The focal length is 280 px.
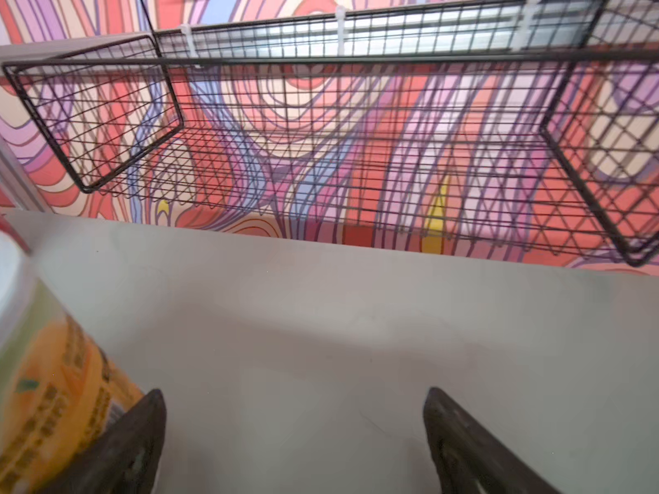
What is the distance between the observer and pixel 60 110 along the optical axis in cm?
37.4

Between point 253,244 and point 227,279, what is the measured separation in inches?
1.29

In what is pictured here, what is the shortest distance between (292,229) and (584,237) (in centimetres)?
35.3

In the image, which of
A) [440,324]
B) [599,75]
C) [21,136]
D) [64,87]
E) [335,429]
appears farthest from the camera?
[21,136]

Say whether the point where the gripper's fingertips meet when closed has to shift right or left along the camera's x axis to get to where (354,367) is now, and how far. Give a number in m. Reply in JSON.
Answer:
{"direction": "right", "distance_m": 0.025}

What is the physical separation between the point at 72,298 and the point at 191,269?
0.073 meters

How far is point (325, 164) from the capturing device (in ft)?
1.188

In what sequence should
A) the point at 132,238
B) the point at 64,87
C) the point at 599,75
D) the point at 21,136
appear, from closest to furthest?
the point at 132,238 < the point at 599,75 < the point at 64,87 < the point at 21,136

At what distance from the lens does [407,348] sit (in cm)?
13.5

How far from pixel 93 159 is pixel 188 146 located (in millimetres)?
188

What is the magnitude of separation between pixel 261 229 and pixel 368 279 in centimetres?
31.3

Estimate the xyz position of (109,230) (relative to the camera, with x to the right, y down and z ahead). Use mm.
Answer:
(-176, -12, 198)

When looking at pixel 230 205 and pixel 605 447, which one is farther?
pixel 230 205

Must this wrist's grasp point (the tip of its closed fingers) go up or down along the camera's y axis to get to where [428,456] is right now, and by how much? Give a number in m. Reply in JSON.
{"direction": "down", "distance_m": 0.020}

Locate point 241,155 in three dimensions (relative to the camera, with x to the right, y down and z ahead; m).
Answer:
(-0.125, -0.120, 0.374)

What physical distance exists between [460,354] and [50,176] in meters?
0.694

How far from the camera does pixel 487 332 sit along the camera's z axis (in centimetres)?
14.2

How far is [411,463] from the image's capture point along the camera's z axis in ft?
0.338

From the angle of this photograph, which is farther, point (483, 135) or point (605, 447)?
point (483, 135)

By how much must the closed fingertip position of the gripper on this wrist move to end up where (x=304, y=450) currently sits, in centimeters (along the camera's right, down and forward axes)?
(0.5, 2.1, 1.0)

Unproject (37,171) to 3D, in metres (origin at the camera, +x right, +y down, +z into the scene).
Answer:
(-0.557, -0.137, 0.453)

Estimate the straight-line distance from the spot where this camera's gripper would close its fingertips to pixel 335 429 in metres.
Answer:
0.028

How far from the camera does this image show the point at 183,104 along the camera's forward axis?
342 mm

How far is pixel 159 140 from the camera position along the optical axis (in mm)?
272

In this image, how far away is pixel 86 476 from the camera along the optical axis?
0.054 m

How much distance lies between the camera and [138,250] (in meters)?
0.182

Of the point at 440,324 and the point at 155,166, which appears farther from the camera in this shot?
the point at 155,166
